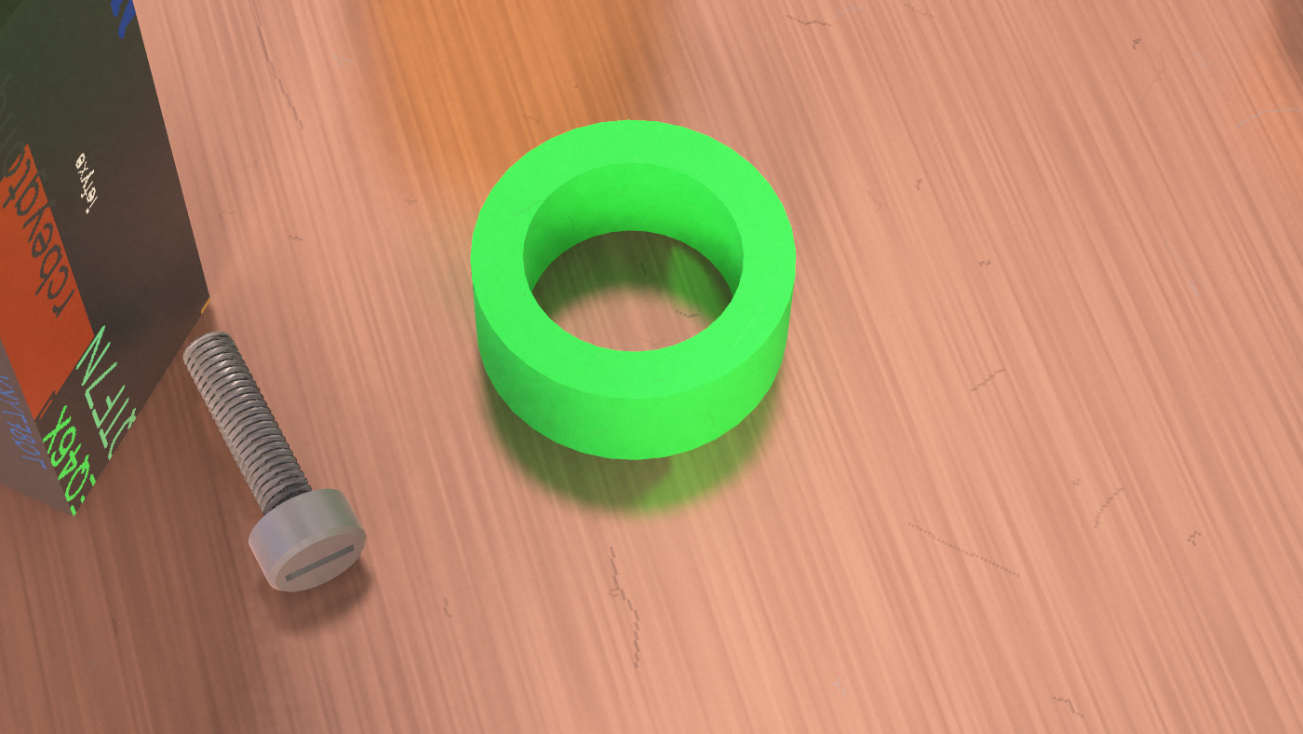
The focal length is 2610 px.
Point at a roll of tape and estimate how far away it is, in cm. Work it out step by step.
Location: (632, 197)
Opposite edges: (632, 120), (632, 459)
Span in the image = 459 − 120 = 339 px
True span ≈ 5.1 cm
Distance = focal length × true span ÷ span in the image = 2610 × 5.1 ÷ 339 = 39.3 cm
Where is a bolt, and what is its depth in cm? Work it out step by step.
Location: (293, 513)
Opposite edges: (203, 335), (328, 580)
Span in the image = √((328 − 203)² + (580 − 335)²) = 275 px
True span ≈ 4.1 cm
Distance = focal length × true span ÷ span in the image = 2610 × 4.1 ÷ 275 = 38.9 cm
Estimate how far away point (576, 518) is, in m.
0.379
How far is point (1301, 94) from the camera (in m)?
0.417
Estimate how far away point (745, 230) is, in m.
0.380
